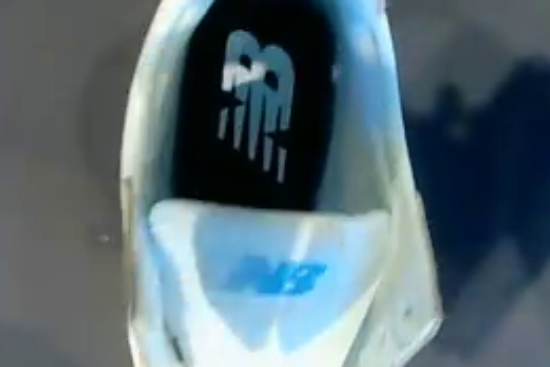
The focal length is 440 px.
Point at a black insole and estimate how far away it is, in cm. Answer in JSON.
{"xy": [258, 70], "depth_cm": 16.7}
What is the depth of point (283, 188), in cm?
17.7
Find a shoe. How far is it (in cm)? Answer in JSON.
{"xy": [258, 249], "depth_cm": 10.8}
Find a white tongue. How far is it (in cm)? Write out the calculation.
Location: (268, 290)
Endpoints: (163, 300), (365, 312)
Span in the image = sqrt((365 - 163)**2 + (312 - 300)**2) = 202 px
Actual span ~ 5.6 cm
Depth = focal length * actual span / span in the image = 440 * 5.6 / 202 = 12.2 cm
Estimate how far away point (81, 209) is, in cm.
21.5
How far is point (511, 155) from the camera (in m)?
0.223
